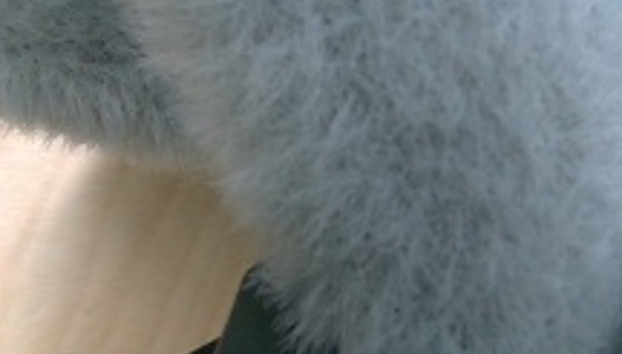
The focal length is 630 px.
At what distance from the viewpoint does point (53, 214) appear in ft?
0.590

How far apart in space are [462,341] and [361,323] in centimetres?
1.1

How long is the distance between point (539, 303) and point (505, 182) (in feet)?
0.046

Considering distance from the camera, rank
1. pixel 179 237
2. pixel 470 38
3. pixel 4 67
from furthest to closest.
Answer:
pixel 179 237 > pixel 4 67 > pixel 470 38

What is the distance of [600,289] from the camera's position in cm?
6.6

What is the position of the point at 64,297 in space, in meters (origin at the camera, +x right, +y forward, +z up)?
(-0.062, 0.174, -0.031)

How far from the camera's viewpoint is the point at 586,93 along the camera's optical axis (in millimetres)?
62

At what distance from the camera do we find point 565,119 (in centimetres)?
6.2

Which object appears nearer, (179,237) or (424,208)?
(424,208)

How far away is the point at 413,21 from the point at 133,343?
0.138 meters

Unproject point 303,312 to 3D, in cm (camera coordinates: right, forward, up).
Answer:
(-0.1, 6.8, -1.5)

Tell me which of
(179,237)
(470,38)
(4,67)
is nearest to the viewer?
(470,38)

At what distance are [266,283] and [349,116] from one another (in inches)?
0.93

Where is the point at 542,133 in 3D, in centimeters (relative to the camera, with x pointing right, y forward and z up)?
(2.4, 6.1, 0.4)

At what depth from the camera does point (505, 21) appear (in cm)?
6.0

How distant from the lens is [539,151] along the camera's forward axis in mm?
62

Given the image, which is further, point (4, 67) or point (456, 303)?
point (4, 67)

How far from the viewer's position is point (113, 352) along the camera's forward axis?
0.171 metres

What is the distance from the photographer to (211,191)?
18.7cm

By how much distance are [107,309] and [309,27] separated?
13.4cm

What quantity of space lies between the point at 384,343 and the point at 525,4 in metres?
0.037

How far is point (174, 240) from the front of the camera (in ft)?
0.595

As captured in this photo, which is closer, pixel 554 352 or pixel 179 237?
pixel 554 352
